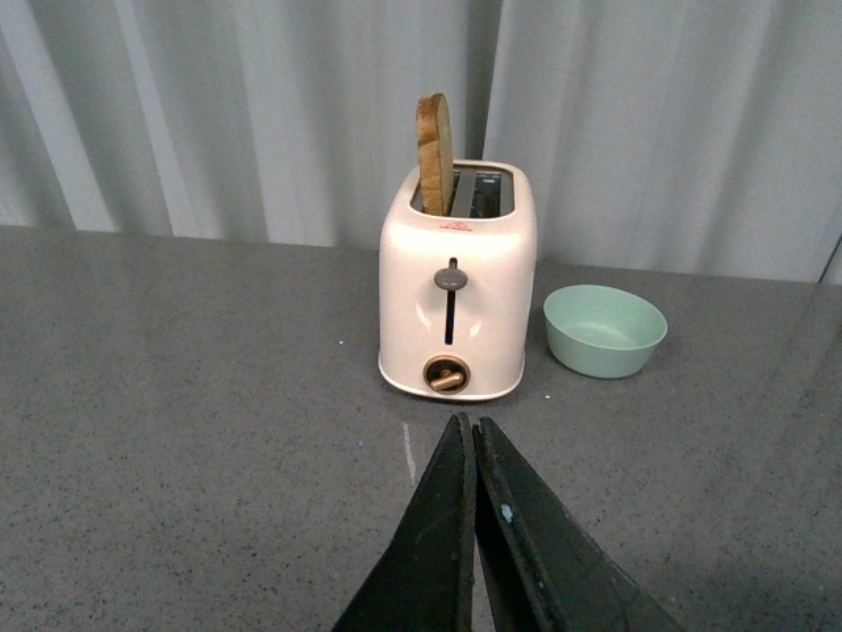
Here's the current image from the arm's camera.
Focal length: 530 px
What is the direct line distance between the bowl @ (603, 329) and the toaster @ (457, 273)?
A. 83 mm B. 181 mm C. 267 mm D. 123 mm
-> C
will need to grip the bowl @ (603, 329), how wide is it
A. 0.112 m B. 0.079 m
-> A
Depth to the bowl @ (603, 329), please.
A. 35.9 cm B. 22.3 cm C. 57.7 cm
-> C
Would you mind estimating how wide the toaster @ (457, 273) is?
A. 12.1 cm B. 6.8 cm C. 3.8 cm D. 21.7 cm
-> A
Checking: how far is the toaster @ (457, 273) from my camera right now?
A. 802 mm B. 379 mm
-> B
